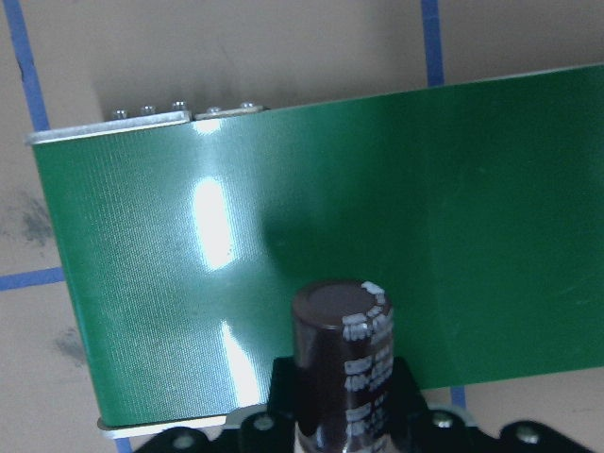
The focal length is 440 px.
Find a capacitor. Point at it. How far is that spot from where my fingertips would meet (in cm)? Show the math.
Where the fingertips would meet: pixel (338, 384), depth: about 16.0 cm
Capacitor: pixel (343, 316), depth: about 12.4 cm
Ahead = object depth - fingertip depth = 12.4 - 16.0 = -3.6 cm
Right of the fingertips: about -0.1 cm
Down from the fingertips: about -3.3 cm
Straight-line distance = sqrt(ahead^2 + right^2 + down^2) = sqrt((-3.6)^2 + (-0.1)^2 + (-3.3)^2) = 4.9 cm
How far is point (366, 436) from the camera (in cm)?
13.2
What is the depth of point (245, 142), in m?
0.204
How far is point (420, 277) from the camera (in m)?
0.218
